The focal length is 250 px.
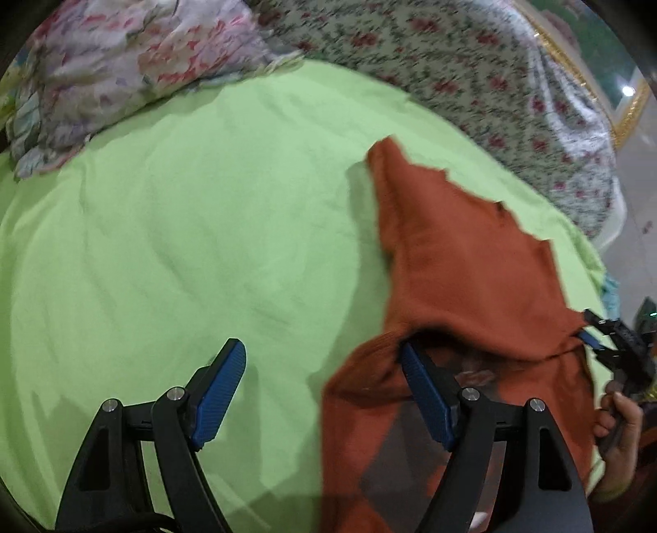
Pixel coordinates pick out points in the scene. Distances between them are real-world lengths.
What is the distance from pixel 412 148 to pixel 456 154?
0.332ft

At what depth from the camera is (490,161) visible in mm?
373

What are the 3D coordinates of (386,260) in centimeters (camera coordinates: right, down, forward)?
(5.0, -1.1, 20.6)

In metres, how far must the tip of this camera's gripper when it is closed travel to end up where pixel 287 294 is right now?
0.042

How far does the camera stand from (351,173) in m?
0.251

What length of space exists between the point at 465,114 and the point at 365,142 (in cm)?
27.8

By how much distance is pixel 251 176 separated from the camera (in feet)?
0.644

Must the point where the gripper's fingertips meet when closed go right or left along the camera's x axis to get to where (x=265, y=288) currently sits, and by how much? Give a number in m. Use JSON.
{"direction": "left", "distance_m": 0.037}

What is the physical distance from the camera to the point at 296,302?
157mm

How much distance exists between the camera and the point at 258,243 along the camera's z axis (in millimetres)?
165

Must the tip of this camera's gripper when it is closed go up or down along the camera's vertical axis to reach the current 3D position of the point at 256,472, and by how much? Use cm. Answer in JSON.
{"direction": "down", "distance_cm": 6.2}

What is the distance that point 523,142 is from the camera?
36.8 centimetres

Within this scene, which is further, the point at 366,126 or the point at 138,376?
the point at 366,126

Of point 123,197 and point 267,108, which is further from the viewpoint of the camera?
point 267,108

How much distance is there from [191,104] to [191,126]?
63 mm

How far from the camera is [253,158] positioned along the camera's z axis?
0.686 ft

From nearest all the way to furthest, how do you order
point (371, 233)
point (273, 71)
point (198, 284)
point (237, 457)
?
point (237, 457)
point (198, 284)
point (371, 233)
point (273, 71)

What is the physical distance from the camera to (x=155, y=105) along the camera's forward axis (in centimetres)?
20.8

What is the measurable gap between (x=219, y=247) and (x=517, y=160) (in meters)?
0.611

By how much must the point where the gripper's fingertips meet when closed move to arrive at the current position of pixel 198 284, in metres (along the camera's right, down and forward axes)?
(-0.074, -0.028, 0.002)

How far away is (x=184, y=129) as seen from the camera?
0.658 ft

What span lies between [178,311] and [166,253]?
4.0 cm

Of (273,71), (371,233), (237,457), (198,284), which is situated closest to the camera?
(237,457)

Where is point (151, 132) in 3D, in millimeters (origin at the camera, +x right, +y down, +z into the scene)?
(-181, -146, 184)

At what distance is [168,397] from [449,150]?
18.67 inches

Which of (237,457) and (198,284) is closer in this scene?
(237,457)

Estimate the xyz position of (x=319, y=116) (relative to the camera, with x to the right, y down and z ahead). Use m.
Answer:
(-0.009, -0.204, 0.282)
